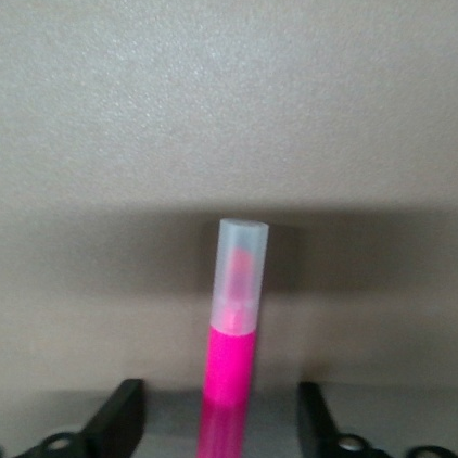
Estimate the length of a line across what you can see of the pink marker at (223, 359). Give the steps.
Physical size: about 1.6 cm
Edges: (205, 357), (253, 363)
Size in pixels = sqrt((253 - 205)^2 + (363 - 357)^2) = 48 px
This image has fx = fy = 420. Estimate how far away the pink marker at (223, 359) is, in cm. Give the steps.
Depth = focal length * physical size / size in pixels = 420 * 1.6 / 48 = 14.0 cm
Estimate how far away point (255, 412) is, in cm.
15.2
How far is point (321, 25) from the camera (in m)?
0.125
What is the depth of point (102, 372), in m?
0.149
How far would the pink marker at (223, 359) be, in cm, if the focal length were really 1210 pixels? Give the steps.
Depth = focal length * physical size / size in pixels = 1210 * 1.6 / 48 = 40.3 cm
